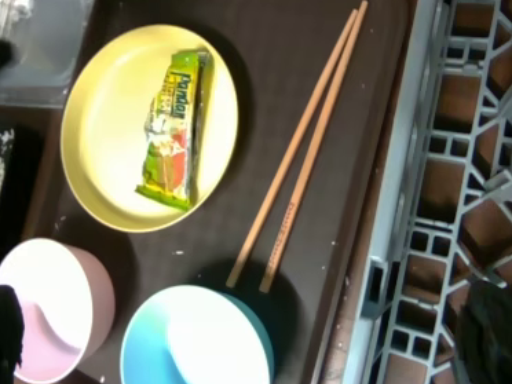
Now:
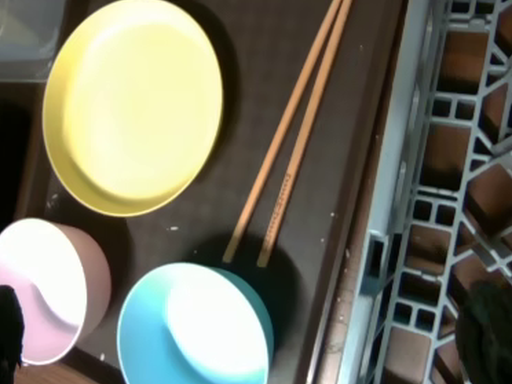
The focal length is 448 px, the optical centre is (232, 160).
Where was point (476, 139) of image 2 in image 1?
[470, 175]
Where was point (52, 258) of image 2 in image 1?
[59, 277]
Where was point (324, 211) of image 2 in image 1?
[325, 239]
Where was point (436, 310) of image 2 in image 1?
[432, 338]
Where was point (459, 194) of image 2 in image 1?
[453, 226]
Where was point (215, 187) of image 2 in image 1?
[221, 214]
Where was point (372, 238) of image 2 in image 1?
[372, 264]
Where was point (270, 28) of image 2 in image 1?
[277, 65]
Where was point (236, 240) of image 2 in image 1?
[239, 265]
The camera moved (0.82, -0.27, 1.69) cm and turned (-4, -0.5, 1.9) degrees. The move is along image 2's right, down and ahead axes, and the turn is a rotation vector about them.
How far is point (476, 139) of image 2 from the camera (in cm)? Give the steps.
Same point in image 1: (470, 175)
Lens distortion: small
With the camera's turn undone = (470, 175) rotated by (4, 0.5, -1.9) degrees = (475, 136)
Parallax in y = 136 - 139 = -3 px, too small to triangulate
Depth by eye: about 27.4 cm
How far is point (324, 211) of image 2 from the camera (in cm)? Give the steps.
Same point in image 1: (325, 239)
Lens distortion: small
With the camera's turn undone = (325, 239) rotated by (4, 0.5, -1.9) degrees = (330, 204)
Parallax in y = 204 - 211 = -7 px, too small to triangulate
Depth by eye: about 31.9 cm
